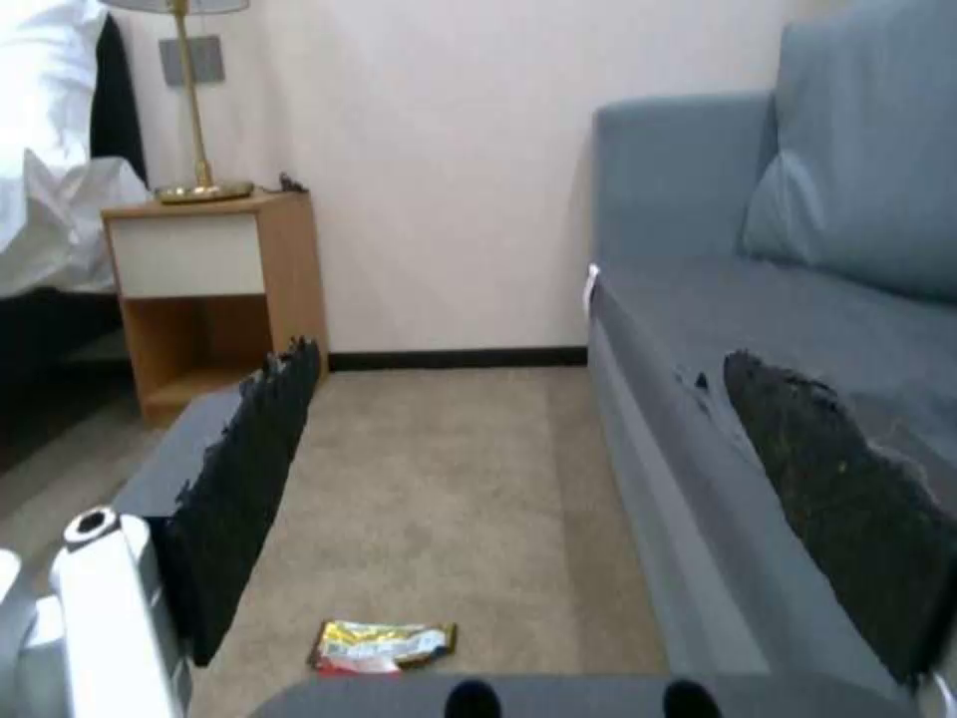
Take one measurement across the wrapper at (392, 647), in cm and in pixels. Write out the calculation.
Real size: about 19.9 cm
Edges: (315, 646), (453, 649)
Size in the image = sqrt((453 - 315)^2 + (649 - 646)^2) = 138 px
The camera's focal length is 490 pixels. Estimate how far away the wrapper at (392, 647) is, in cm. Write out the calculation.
Depth = focal length * real size / size in the image = 490 * 19.9 / 138 = 70.7 cm
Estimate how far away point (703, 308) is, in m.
0.798
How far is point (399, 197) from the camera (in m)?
1.449
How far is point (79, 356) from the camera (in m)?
1.603
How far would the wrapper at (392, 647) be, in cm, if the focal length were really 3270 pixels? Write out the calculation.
Depth = focal length * real size / size in the image = 3270 * 19.9 / 138 = 471.5 cm
